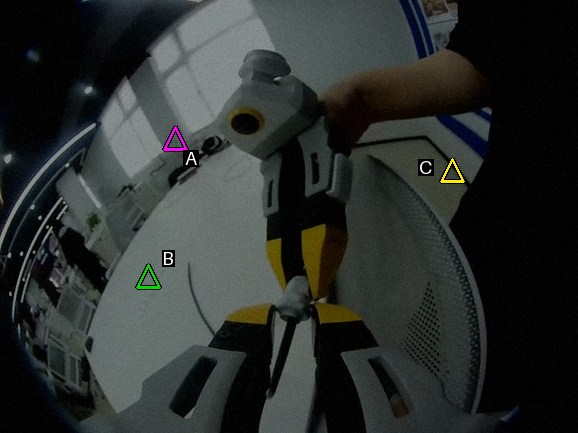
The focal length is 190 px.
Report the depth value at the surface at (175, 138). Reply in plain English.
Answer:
The surface at (175, 138) is at a depth of 93.2 inches.
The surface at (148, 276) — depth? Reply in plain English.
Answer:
The surface at (148, 276) lies at roughly 22.1 inches from the camera.
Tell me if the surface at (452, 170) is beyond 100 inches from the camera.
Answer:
no
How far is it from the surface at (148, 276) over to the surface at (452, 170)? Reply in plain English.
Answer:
The segment joining the surface at (148, 276) and the surface at (452, 170) has a length of 95.8 inches.
